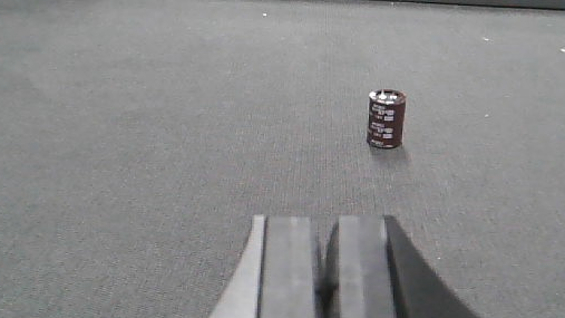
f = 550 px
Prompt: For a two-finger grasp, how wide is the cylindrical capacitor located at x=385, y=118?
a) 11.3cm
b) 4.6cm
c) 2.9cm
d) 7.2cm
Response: c)

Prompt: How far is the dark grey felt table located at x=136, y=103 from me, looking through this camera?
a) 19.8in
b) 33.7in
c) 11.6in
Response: a)

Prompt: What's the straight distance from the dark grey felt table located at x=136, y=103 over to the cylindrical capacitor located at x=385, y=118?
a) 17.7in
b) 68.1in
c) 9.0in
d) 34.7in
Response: c)

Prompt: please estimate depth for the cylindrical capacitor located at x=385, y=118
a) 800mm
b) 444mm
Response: b)

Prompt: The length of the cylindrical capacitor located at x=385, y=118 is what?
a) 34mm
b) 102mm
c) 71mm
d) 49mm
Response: d)

